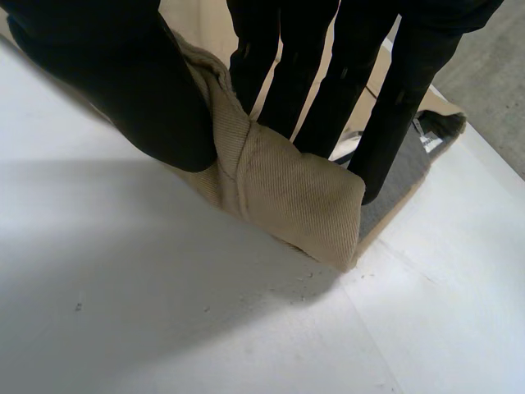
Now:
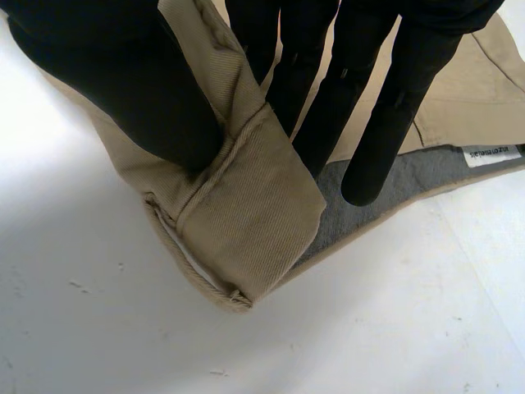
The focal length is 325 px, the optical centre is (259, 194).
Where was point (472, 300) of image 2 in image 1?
out of view
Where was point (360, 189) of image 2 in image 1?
moved
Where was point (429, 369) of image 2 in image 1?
out of view
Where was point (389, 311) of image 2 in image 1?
out of view
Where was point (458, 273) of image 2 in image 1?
out of view
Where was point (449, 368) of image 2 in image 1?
out of view
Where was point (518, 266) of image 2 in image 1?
out of view
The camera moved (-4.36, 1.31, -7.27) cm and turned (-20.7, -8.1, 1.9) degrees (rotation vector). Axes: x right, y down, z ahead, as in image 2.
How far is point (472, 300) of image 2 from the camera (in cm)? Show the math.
In image 1: out of view, so can't triangulate
Depth by eye: about 19.9 cm
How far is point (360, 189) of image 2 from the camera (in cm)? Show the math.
In image 1: it moved, so can't triangulate
Depth by eye: about 12.6 cm
